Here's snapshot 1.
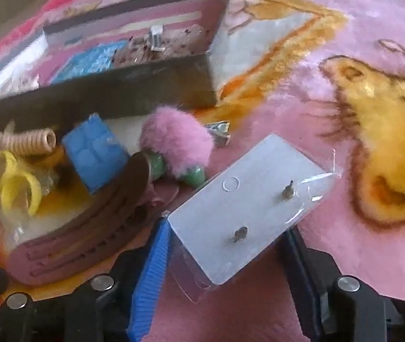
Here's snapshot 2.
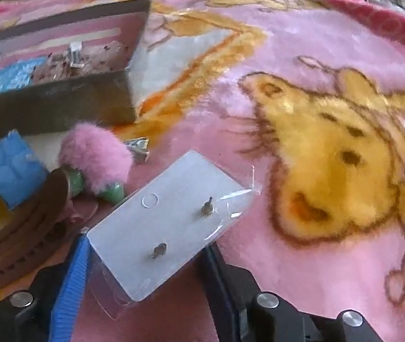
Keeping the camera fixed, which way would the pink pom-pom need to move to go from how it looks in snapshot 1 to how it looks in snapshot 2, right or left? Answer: Left
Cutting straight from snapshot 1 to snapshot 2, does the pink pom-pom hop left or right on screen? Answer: Left
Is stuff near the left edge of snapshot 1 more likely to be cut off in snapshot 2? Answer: Yes
